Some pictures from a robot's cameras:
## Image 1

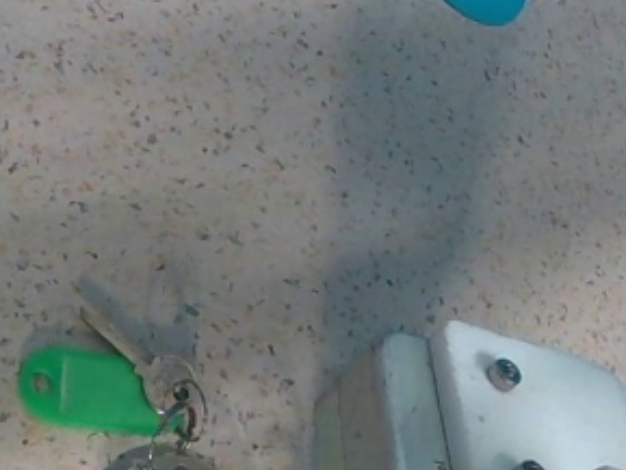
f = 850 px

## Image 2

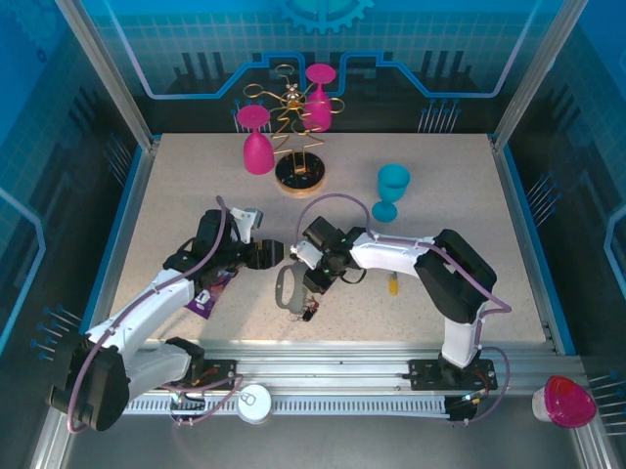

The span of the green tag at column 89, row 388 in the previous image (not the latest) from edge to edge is one inch.
